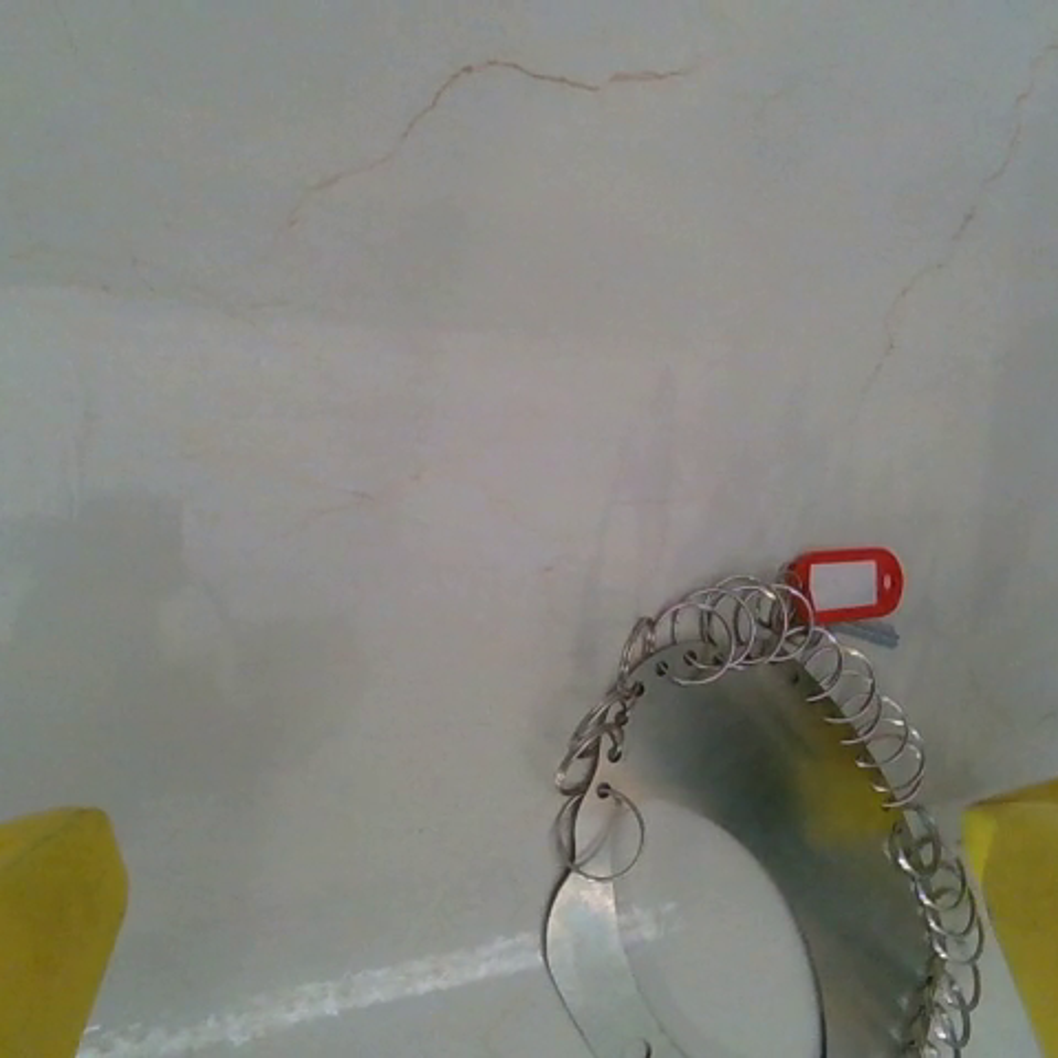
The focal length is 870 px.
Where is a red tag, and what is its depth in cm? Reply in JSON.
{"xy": [854, 583], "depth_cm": 27.1}
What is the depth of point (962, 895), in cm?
29.3
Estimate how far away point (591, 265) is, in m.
0.232
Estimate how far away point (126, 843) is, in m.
0.181
